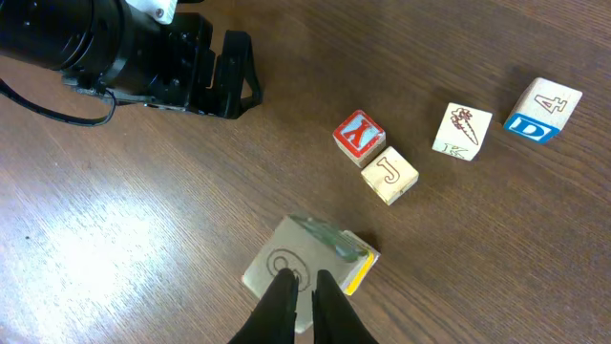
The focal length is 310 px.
> Find the true width of the light-wood block at [389, 175]. I need it in inches.
1.3 in
> Can you tell how far the light-wood block at [389, 175] is from the camera in inches?
9.0 in
